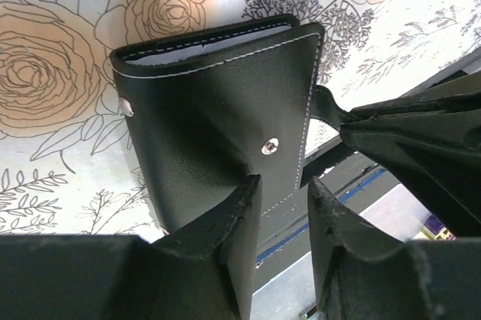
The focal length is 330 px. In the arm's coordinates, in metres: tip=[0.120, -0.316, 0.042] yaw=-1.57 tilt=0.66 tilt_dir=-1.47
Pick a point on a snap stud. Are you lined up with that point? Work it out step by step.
Snap stud: at (269, 147)
Where the gripper would land if lowered straight down: (266, 164)
Error right in the picture ≈ 0.002 m
Error up in the picture ≈ 0.010 m
Picture right, in the arm's axes = (cos(yaw), sin(yaw)) = (cos(-1.57), sin(-1.57)) = (0.001, -1.000)
Picture up, in the arm's axes = (-sin(yaw), cos(yaw)) = (1.000, 0.001)
Move = error right × picture right + error up × picture up = 0.002 × (0.001, -1.000) + 0.010 × (1.000, 0.001) = (0.010, -0.002) m
Target = tip + move = (0.120, -0.316) + (0.010, -0.002) = (0.130, -0.318) m
Length of the move = √(0.010² + (-0.002)²) = 0.010 m
Lined up (within 0.02 m)? 0.010 < 0.02, so yes
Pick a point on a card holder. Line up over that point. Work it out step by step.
Card holder: at (214, 106)
Where the gripper would land if lowered straight down: (266, 164)
Error right in the picture ≈ -0.020 m
Error up in the picture ≈ 0.046 m
Picture right, in the arm's axes = (cos(yaw), sin(yaw)) = (cos(-1.57), sin(-1.57)) = (0.001, -1.000)
Picture up, in the arm's axes = (-sin(yaw), cos(yaw)) = (1.000, 0.001)
Move = error right × picture right + error up × picture up = -0.020 × (0.001, -1.000) + 0.046 × (1.000, 0.001) = (0.046, 0.020) m
Target = tip + move = (0.120, -0.316) + (0.046, 0.020) = (0.166, -0.296) m
Length of the move = √(0.046² + 0.020²) = 0.050 m
Lined up before moving (within 0.02 m)? 0.050 ≥ 0.02, so no
